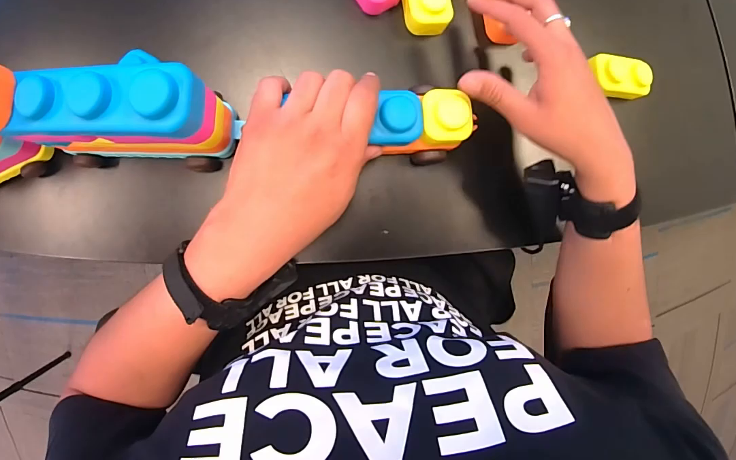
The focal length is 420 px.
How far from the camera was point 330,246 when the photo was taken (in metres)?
0.397

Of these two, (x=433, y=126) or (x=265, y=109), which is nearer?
(x=265, y=109)

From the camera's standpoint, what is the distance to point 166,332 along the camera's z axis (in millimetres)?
284

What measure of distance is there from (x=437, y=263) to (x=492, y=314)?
14.8 centimetres

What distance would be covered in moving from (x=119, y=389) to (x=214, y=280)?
14.0 centimetres

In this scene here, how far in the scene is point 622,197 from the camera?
29.8cm

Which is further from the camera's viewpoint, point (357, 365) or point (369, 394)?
point (357, 365)

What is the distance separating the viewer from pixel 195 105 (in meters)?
0.234

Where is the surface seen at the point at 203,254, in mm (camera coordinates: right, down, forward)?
(-116, 20, 283)

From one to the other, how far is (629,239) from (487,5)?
23.4 cm

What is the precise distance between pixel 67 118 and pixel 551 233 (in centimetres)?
43.7

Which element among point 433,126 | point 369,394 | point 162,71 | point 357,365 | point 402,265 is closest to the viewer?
point 162,71

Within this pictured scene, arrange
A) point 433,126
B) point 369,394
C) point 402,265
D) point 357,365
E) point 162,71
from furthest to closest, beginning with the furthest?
point 402,265 > point 433,126 > point 357,365 > point 369,394 > point 162,71

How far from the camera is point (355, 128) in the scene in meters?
0.289

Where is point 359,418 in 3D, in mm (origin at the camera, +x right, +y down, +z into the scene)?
(-3, 111, 230)

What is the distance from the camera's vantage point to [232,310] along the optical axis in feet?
0.985

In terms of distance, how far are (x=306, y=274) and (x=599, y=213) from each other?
0.877 feet

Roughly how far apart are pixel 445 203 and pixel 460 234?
3.7 cm

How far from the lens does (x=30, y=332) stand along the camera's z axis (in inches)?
38.50

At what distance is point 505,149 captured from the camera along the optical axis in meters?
0.416

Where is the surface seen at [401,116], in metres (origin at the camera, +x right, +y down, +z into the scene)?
(0.027, -0.088, 0.320)

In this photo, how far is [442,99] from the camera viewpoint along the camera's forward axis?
31.9cm

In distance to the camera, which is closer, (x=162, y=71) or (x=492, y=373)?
(x=162, y=71)
